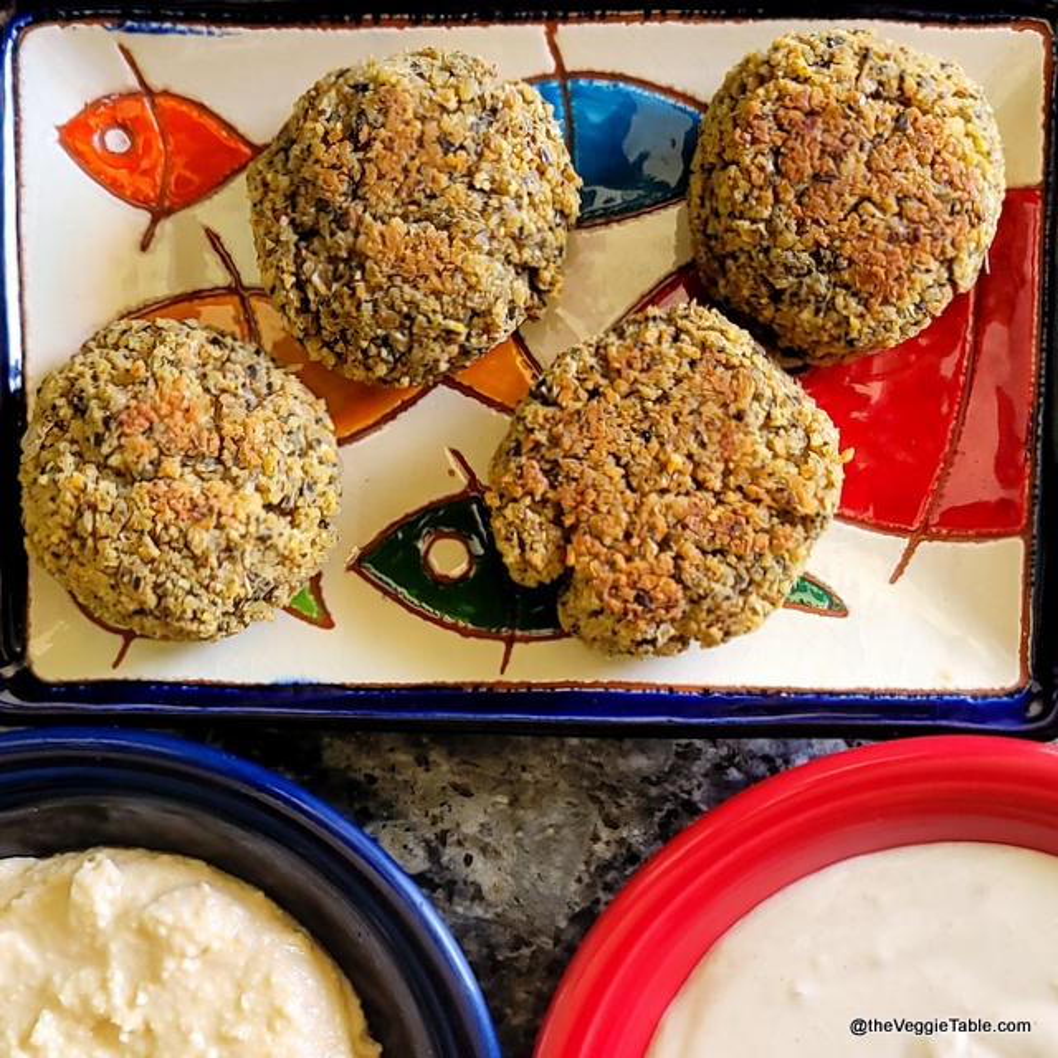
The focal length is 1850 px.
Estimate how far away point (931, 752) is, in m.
0.340
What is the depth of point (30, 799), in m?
0.352
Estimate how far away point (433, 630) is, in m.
0.359
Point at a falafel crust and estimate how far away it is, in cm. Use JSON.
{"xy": [665, 481], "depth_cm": 33.6}
